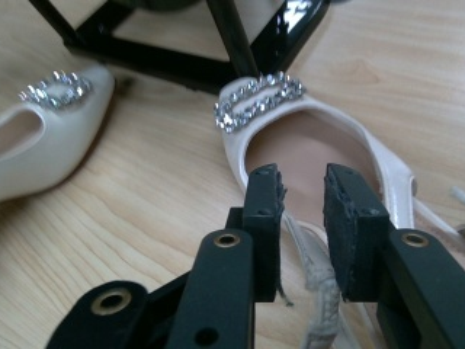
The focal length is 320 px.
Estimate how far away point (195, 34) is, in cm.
31.8
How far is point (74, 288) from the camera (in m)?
0.205
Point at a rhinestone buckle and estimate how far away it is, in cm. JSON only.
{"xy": [55, 102], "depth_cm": 23.9}
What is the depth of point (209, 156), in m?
0.234
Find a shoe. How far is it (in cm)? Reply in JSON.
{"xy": [29, 146], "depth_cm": 22.1}
